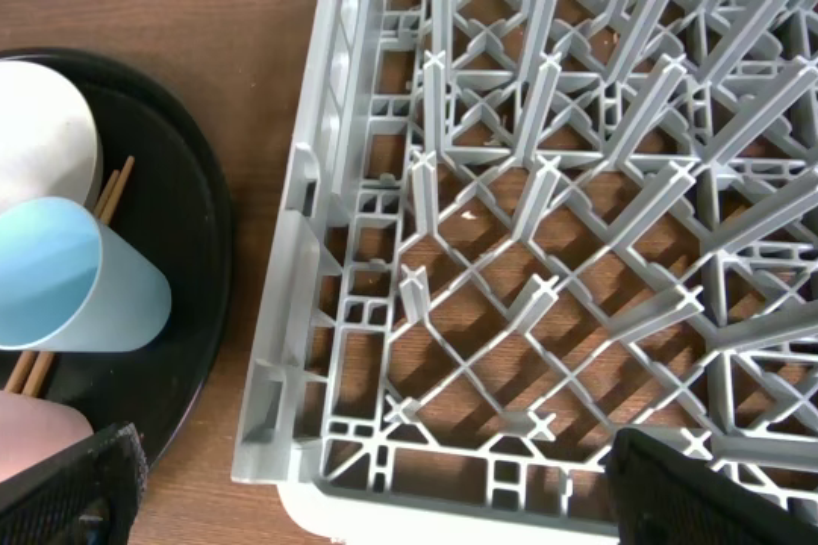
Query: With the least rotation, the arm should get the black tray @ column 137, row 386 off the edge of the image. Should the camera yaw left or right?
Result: right
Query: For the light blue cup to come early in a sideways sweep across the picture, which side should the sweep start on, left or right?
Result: left
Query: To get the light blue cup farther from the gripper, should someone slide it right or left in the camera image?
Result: left
